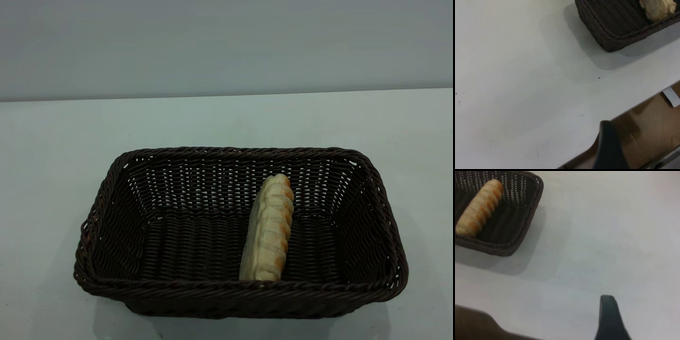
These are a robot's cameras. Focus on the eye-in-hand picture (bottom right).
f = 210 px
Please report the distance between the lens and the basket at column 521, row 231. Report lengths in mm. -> 391 mm.
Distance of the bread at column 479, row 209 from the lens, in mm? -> 433 mm.
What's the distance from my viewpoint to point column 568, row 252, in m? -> 0.490 m.
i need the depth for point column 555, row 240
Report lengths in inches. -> 19.8 in.
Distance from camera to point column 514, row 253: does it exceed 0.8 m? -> No.
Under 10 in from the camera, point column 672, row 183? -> No.
